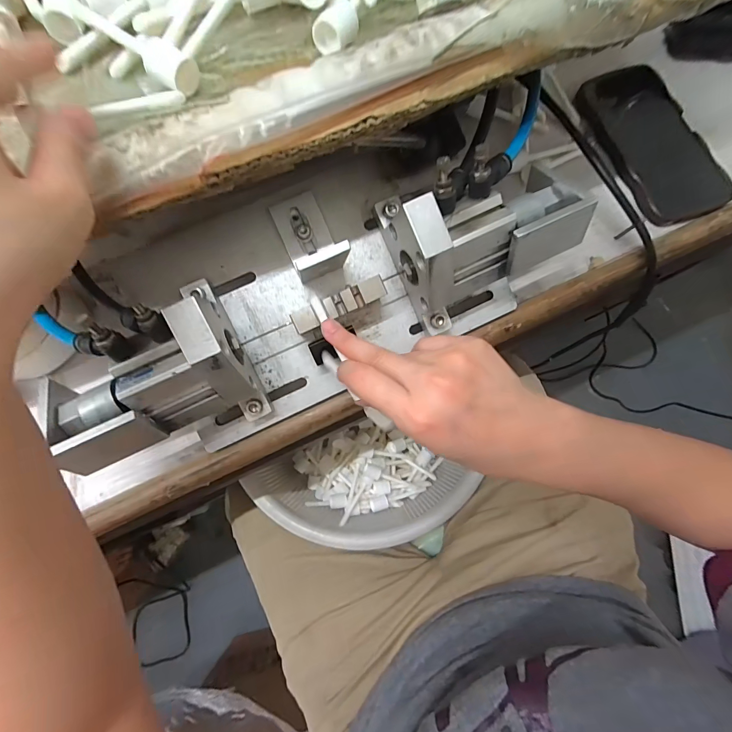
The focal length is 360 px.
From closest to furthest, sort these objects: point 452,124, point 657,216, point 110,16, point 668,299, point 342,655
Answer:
point 110,16, point 452,124, point 657,216, point 342,655, point 668,299

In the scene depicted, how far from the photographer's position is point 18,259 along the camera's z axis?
4.75 inches

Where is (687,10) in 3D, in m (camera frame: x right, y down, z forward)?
(0.189, -0.210, 0.217)

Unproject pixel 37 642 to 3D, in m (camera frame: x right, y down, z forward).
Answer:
(-0.145, 0.121, 0.156)

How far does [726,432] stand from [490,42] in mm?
1241

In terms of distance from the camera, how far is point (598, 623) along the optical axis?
1.049 ft

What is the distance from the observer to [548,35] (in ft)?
0.650

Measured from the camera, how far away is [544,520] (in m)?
0.390

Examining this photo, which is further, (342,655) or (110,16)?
(342,655)

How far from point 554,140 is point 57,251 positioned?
0.417 m

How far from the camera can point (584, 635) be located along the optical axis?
0.313 m

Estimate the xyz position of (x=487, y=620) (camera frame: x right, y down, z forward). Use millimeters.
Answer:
(106, 224, 322)

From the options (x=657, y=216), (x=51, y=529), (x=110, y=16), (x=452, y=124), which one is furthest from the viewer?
(x=657, y=216)

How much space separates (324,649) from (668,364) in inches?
50.40

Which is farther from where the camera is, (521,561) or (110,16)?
(521,561)

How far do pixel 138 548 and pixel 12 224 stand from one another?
3.302ft

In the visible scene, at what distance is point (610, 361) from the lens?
1225 mm

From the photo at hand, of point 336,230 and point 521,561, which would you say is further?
point 521,561

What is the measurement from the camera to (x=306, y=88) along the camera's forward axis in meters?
0.184

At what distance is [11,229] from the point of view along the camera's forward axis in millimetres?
119

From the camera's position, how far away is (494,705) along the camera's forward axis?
21.9 centimetres

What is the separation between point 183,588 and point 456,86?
1.127 meters

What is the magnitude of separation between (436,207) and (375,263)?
3.00 inches
